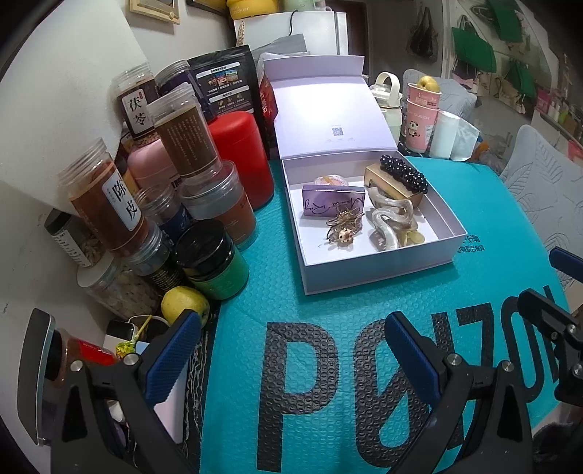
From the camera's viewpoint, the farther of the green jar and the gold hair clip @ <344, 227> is the gold hair clip.
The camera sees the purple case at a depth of 31.8 cm.
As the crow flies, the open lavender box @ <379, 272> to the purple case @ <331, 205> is 12.2 cm.
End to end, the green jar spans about 9.9 cm.
